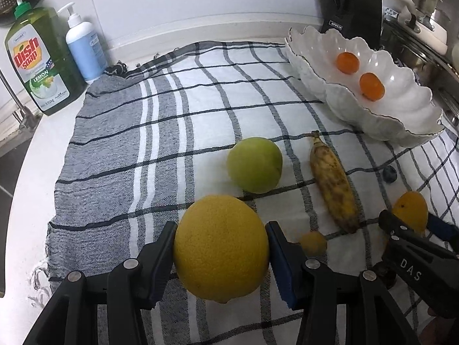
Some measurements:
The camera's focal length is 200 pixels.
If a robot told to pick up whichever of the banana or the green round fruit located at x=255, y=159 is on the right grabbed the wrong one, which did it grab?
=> the green round fruit
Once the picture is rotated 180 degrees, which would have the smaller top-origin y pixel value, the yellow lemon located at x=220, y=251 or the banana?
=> the yellow lemon
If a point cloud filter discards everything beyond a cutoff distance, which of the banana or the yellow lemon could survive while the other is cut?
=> the yellow lemon
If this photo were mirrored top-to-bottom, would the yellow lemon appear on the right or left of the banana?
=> left
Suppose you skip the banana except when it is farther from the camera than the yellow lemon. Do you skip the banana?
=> no
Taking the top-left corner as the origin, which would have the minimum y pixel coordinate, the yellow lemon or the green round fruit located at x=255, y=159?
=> the green round fruit
